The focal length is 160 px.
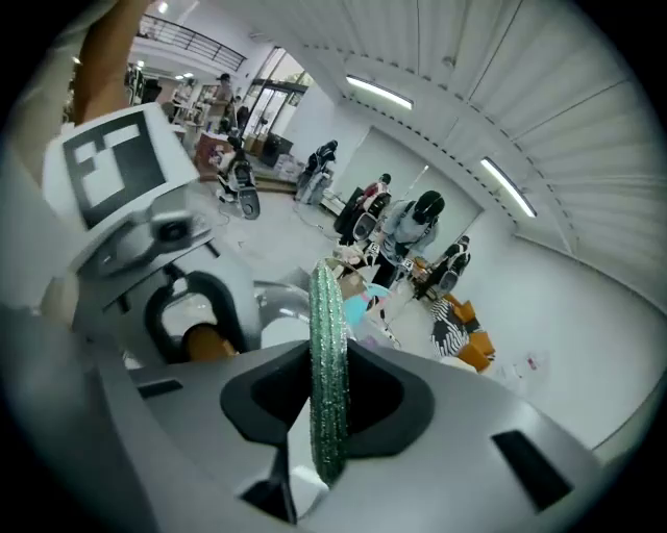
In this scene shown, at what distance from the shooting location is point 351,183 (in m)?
4.08

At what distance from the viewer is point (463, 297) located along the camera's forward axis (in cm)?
330.5

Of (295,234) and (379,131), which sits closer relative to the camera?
(295,234)

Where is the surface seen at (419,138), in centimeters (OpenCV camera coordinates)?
(211.0, -308.8, 295.1)

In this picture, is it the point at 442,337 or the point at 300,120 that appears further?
the point at 300,120

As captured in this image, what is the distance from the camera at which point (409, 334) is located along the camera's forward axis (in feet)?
6.99

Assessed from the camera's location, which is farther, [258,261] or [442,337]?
[442,337]

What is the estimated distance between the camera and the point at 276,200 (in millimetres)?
3255

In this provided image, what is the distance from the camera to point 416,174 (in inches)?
131.92

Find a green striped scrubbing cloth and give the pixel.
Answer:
(325, 313)

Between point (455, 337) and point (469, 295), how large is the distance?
6.364ft

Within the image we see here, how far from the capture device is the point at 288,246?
90.14 inches

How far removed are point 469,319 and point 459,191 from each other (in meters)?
2.96

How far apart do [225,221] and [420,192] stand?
13.703ft

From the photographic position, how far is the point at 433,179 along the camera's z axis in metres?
3.21

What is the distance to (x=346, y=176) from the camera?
13.349ft

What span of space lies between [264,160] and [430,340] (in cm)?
609.3

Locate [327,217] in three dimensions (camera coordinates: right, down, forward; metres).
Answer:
(-0.145, -1.276, 4.077)
